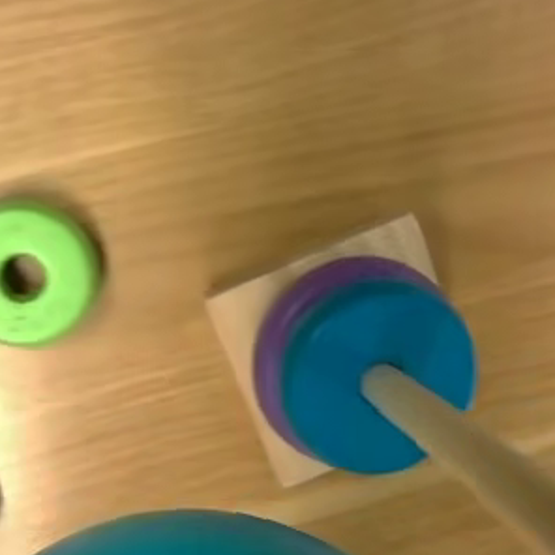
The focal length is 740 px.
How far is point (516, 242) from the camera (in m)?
0.295
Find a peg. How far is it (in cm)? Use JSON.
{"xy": [533, 505], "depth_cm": 14.7}
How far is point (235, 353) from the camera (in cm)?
27.5
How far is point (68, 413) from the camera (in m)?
0.295
